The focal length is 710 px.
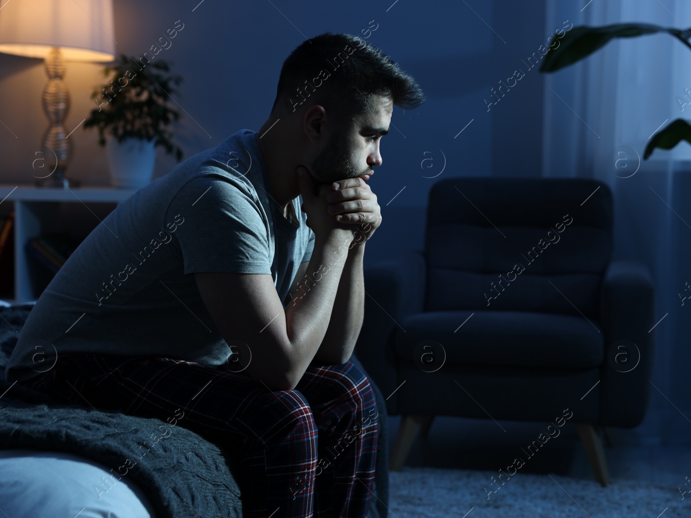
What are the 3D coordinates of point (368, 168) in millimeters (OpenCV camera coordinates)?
(40, -155, 1206)

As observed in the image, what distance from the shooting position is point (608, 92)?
2.51 m

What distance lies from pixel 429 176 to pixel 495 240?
0.54 m

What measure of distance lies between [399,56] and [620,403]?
1.60 meters

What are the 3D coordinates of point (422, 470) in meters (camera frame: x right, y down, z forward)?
(0.22, 0.60, 2.01)

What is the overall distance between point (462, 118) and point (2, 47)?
1.77 meters

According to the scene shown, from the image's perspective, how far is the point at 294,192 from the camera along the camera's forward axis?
119cm

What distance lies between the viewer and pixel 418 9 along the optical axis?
2.79 meters

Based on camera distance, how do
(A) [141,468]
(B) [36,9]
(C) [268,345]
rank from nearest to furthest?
(A) [141,468] → (C) [268,345] → (B) [36,9]

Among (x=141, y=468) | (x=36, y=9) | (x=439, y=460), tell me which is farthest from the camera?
(x=36, y=9)

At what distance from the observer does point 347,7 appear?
2.85m

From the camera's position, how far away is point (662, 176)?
247cm

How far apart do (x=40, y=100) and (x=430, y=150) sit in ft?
5.57

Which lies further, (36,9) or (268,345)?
(36,9)

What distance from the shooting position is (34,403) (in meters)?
1.00

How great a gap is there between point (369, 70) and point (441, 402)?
108cm

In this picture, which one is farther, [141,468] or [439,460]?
[439,460]

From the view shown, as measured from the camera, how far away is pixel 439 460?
6.91 ft

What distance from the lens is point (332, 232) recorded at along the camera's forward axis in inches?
43.7

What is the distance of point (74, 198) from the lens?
2.51m

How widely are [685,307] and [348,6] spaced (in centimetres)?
170

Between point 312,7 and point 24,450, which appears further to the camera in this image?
point 312,7

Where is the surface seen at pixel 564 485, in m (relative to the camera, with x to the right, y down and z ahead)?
(0.59, 0.61, 1.91)
